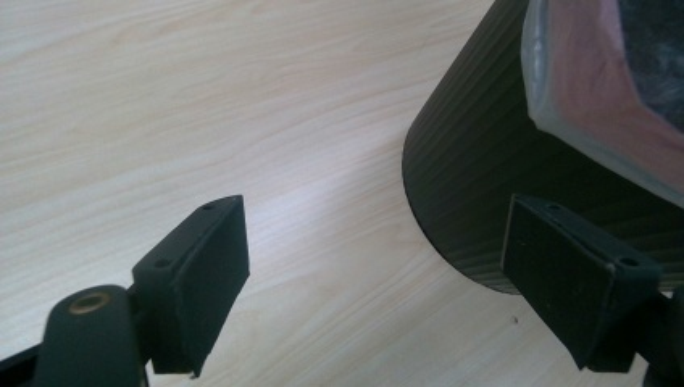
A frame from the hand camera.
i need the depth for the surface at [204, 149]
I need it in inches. 10.2 inches
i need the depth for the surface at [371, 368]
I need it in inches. 9.2 inches
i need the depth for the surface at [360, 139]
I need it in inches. 11.6 inches
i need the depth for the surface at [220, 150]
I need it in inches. 10.3 inches
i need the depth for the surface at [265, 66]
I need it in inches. 11.7 inches
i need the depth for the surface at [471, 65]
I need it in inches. 7.6 inches
